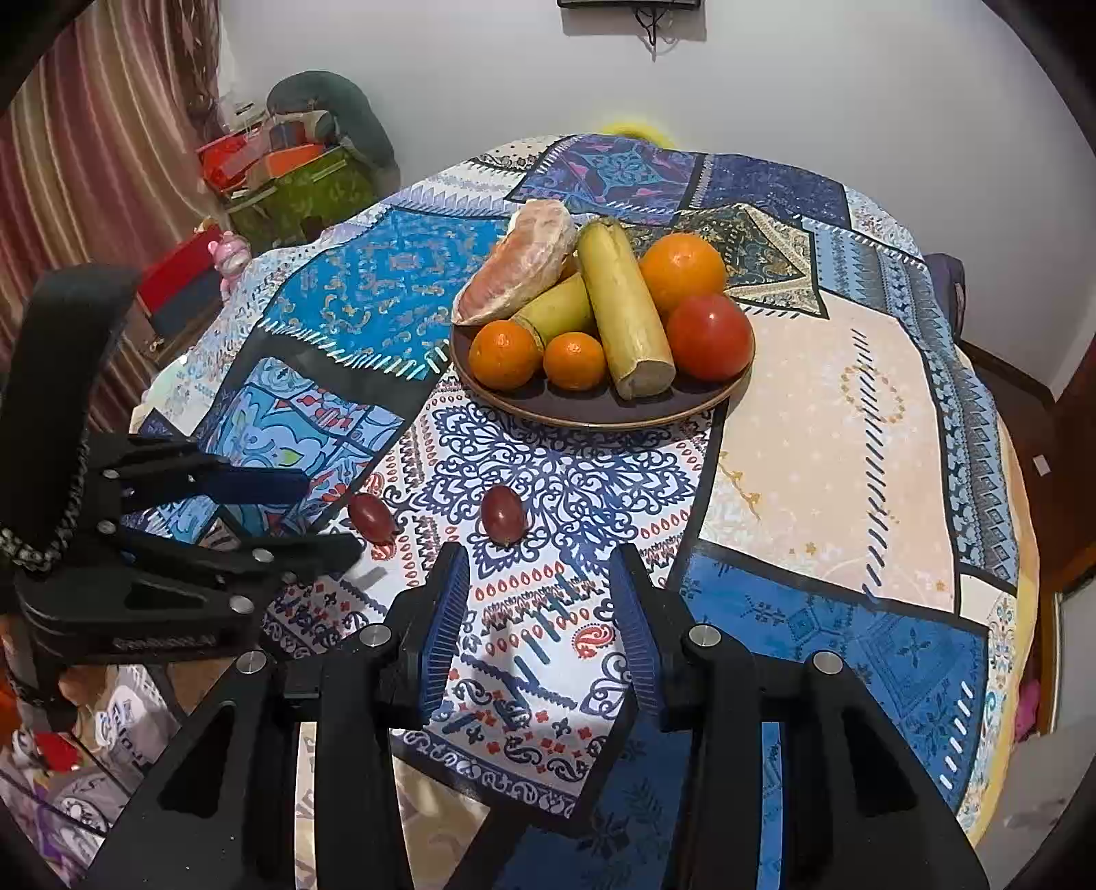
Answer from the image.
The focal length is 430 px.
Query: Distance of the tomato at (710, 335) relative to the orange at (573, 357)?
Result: Estimated: 7.3 cm.
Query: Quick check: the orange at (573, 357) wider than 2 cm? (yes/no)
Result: yes
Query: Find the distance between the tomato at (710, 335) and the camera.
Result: 19.6 cm from the camera.
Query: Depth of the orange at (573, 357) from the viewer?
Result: I'd say 21.7 cm.
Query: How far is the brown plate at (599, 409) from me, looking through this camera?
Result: 22.1 cm, roughly.
